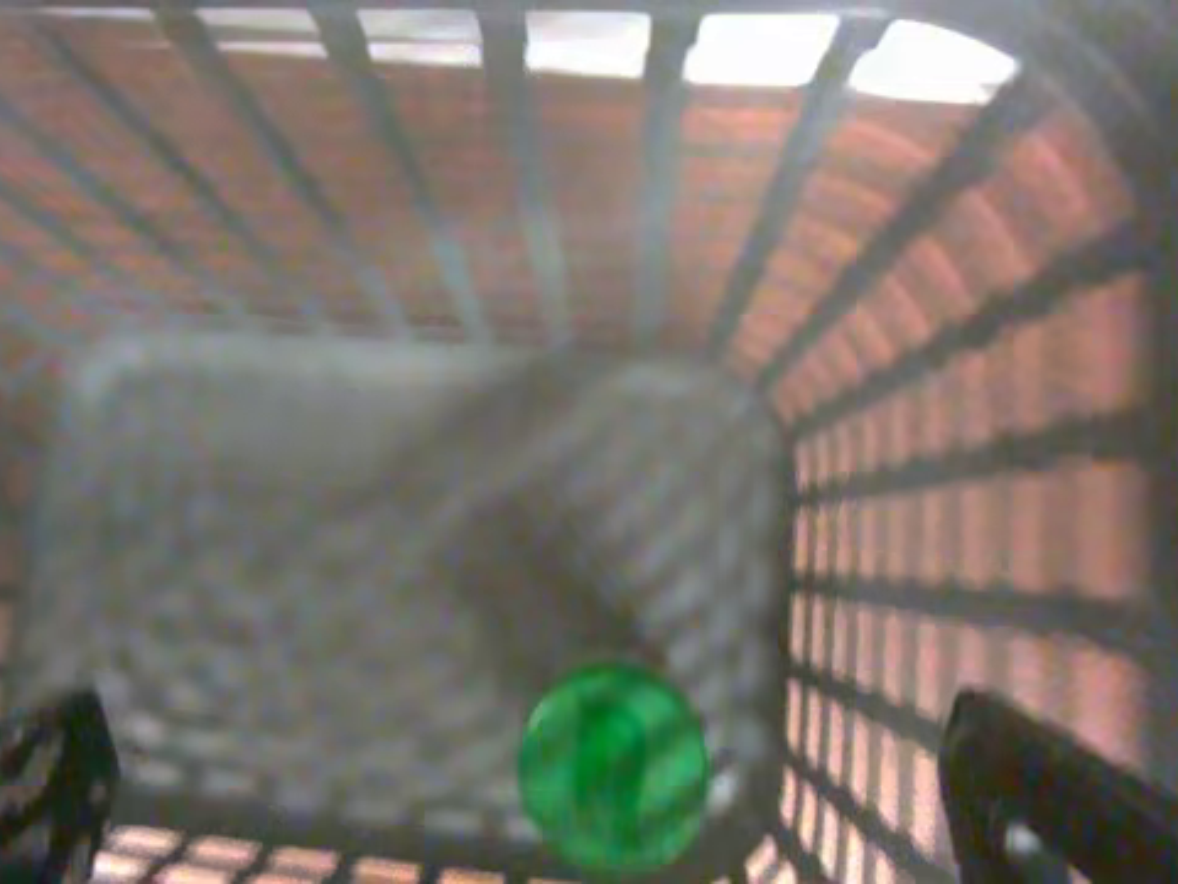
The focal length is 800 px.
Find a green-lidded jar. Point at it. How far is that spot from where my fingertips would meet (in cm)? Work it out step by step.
Where the fingertips would meet: pixel (533, 732), depth: about 9.5 cm
Green-lidded jar: pixel (617, 762), depth: about 26.3 cm
Forward = object depth - fingertip depth = 26.3 - 9.5 = 16.8 cm
Right of the fingertips: about 2.7 cm
Down from the fingertips: about 7.2 cm
Total distance = sqrt(forward^2 + right^2 + down^2) = sqrt(16.8^2 + 2.7^2 + 7.2^2) = 18.5 cm
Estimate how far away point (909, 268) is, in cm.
21.5
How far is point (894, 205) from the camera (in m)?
0.21
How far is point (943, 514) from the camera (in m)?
0.21
